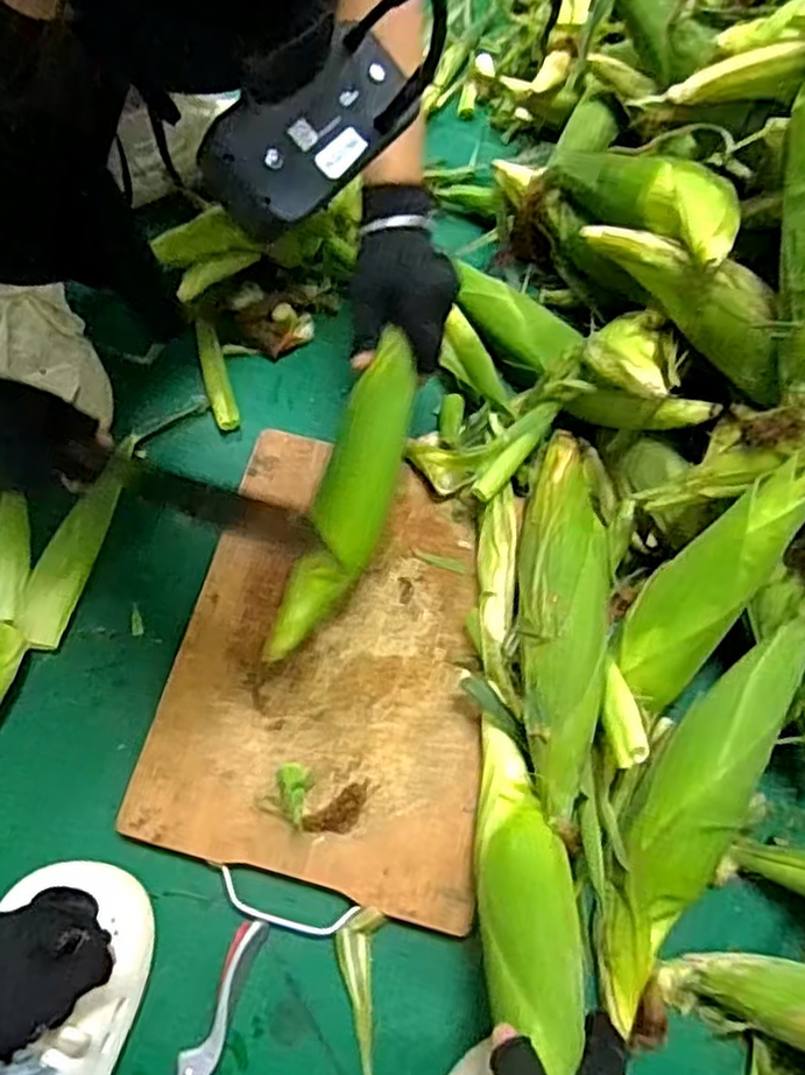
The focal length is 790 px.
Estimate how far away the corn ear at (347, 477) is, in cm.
64.2
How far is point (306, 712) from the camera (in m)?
0.655
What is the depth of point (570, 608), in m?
0.609
